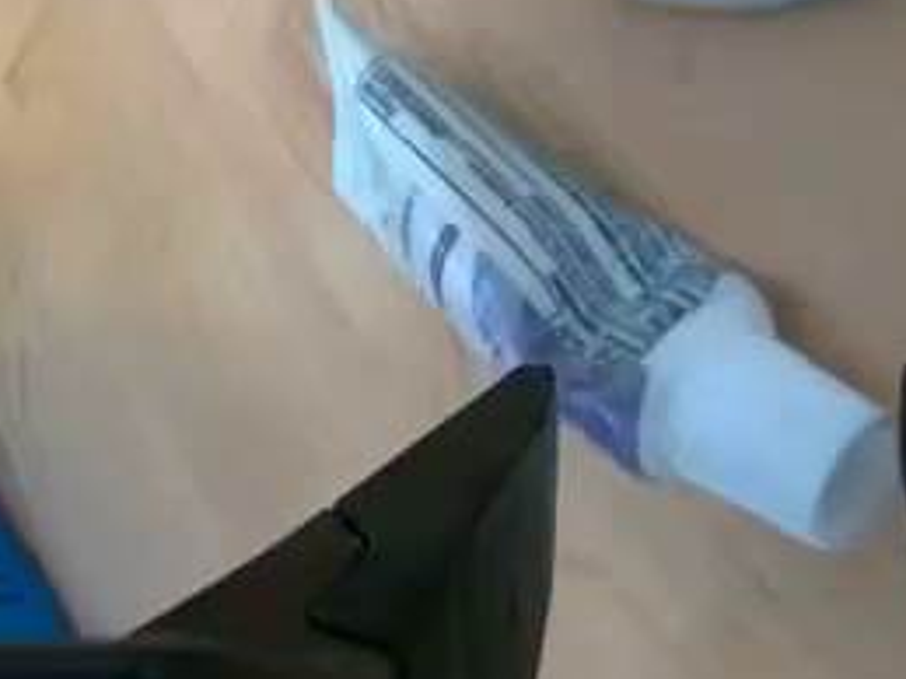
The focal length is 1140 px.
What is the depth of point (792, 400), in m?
0.121
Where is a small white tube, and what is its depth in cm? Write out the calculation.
Position in the image: (557, 302)
Edges: (511, 365), (631, 210)
Size in pixels = √((631 − 511)² + (365 − 210)²) = 196 px
True size ≈ 2.5 cm
Distance from the camera = focal length × true size ÷ size in pixels = 1140 × 2.5 ÷ 196 = 14.5 cm
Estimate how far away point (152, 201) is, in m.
0.216
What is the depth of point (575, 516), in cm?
15.0
